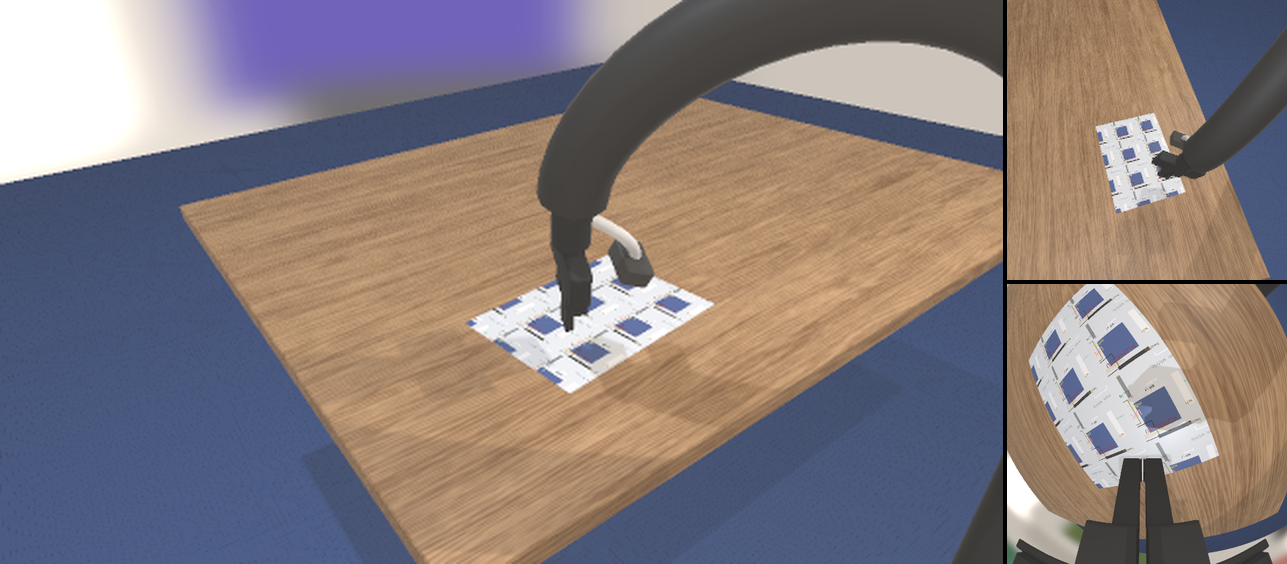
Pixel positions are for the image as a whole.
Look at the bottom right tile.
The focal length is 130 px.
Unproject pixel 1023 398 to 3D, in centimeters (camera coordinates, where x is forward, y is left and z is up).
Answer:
(19.4, 28.7, 6.1)

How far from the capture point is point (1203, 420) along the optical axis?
12.4cm

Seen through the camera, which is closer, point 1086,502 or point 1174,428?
point 1174,428

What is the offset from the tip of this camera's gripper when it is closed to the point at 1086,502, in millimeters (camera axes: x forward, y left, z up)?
(153, 147, -165)

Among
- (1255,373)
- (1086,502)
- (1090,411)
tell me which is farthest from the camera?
(1086,502)

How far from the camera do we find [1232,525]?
172 millimetres

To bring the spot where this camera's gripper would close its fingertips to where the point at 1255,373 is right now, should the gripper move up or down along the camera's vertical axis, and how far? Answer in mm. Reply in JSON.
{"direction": "up", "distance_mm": 84}

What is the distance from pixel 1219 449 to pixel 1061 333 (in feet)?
0.867

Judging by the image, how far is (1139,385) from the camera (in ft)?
0.420

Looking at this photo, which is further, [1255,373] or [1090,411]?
[1090,411]

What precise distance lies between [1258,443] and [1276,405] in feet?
0.169

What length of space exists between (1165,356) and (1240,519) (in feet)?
1.042

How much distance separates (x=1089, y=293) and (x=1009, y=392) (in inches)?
14.39

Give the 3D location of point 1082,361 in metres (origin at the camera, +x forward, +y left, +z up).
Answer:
(0.133, 0.080, 0.078)

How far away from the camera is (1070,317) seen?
11.3 centimetres

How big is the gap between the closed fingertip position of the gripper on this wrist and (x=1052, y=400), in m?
0.179

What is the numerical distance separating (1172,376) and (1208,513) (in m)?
0.226

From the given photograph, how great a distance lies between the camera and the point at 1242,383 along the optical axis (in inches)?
3.94

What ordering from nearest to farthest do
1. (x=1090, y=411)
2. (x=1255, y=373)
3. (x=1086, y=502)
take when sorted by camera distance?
(x=1255, y=373)
(x=1090, y=411)
(x=1086, y=502)

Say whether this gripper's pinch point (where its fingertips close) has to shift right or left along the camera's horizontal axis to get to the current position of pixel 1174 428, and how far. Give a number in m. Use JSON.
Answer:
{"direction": "right", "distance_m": 0.033}

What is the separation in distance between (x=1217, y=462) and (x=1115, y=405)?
0.461ft

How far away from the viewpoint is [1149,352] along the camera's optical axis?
0.373 feet

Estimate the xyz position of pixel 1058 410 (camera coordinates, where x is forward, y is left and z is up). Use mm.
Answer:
(170, 141, 22)

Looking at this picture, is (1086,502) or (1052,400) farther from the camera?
(1086,502)

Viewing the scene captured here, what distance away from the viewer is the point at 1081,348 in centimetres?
12.7

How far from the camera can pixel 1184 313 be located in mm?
90

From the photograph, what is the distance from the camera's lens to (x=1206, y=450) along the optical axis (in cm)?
13.3
